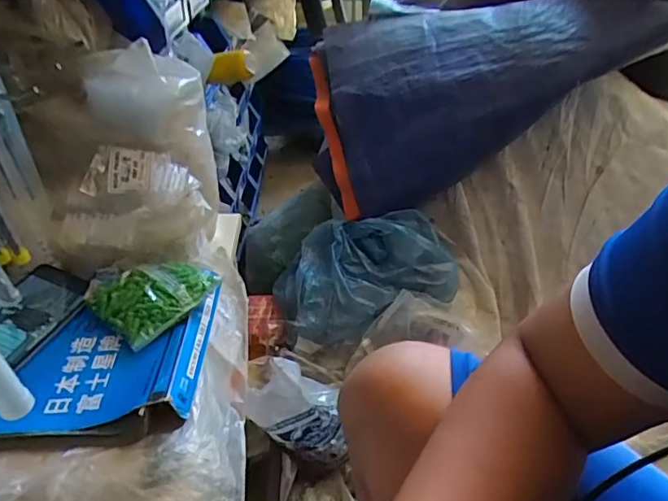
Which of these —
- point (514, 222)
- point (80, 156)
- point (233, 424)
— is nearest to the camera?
point (233, 424)

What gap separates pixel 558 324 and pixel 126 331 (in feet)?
1.474

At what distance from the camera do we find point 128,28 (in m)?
0.777

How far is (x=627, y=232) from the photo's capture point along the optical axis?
1.040 feet

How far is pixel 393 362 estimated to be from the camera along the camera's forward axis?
1.480 feet

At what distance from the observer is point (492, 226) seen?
986 mm

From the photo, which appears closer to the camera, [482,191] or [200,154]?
[200,154]

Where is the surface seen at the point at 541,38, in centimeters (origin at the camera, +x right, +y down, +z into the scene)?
(36.5, -37.1, 90.0)

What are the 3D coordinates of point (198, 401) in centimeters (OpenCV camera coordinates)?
(-14.5, 16.3, 55.4)

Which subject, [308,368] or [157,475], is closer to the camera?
[157,475]

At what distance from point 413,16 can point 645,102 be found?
1.913 feet

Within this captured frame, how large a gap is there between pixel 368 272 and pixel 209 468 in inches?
17.55

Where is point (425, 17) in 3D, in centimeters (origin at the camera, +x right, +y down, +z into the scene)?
(21.6, -54.5, 122.2)

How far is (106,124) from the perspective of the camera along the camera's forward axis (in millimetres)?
695

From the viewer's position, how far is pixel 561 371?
13.63 inches

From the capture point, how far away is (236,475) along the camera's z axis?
51.2cm

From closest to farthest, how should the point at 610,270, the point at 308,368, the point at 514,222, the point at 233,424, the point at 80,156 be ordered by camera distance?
1. the point at 610,270
2. the point at 233,424
3. the point at 80,156
4. the point at 308,368
5. the point at 514,222

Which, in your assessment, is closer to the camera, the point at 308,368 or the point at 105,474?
the point at 105,474

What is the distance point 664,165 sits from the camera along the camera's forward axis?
0.967m

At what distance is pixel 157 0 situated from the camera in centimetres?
81.6

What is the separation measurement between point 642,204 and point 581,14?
0.375 meters

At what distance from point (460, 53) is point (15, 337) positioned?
2.814 feet

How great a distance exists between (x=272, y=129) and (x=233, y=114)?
28.30 inches
